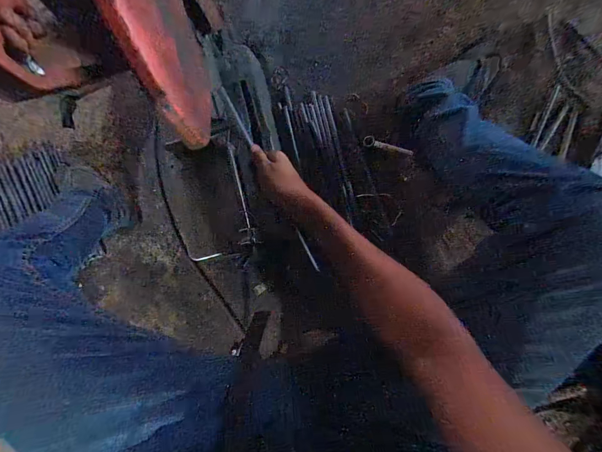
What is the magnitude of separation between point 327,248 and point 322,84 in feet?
1.58

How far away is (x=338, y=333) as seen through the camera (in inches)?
15.51

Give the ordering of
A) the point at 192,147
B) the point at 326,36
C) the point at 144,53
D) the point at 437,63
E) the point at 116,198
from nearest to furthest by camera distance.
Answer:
the point at 144,53
the point at 192,147
the point at 437,63
the point at 326,36
the point at 116,198

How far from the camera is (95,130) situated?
0.84 meters

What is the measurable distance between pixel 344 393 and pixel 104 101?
927mm

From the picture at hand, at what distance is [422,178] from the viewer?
2.040 feet

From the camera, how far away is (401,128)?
655 millimetres

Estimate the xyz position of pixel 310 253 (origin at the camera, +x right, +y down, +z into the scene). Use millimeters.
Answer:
(14, 40, 448)

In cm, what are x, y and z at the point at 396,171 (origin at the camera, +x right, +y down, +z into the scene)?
(20.6, -11.8, 66.5)

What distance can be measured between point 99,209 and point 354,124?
67.7cm

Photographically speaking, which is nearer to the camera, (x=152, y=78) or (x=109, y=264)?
(x=152, y=78)

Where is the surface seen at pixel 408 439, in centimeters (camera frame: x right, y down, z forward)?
(10.6, 21.0, 30.3)

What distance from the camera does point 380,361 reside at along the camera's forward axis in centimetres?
34.9

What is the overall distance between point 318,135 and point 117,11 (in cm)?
50.1

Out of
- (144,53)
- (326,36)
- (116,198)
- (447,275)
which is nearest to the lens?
(144,53)

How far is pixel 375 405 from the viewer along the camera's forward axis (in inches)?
13.21

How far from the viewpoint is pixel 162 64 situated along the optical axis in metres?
0.30

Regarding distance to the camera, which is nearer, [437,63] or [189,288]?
[437,63]

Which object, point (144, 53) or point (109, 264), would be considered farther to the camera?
point (109, 264)

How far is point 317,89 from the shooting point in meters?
0.73

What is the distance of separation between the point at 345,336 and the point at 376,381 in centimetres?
6.2

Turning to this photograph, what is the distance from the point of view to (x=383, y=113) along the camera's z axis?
27.21 inches

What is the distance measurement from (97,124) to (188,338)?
24.65 inches
